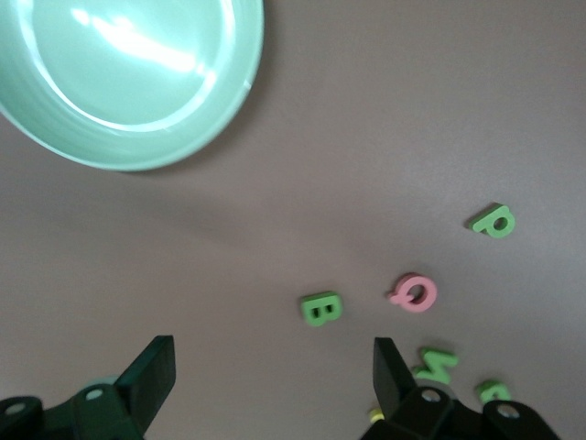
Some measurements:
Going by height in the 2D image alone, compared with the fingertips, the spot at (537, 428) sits lower.
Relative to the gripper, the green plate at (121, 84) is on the left.
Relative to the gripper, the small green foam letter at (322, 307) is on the right.
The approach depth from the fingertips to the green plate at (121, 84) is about 10.7 cm.
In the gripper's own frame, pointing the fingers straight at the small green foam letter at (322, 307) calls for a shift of 3.3 cm right and 2.1 cm down.
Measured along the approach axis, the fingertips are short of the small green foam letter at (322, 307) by 13.6 cm.
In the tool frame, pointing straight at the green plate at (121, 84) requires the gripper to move up.
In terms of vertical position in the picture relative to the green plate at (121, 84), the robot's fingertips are further down.
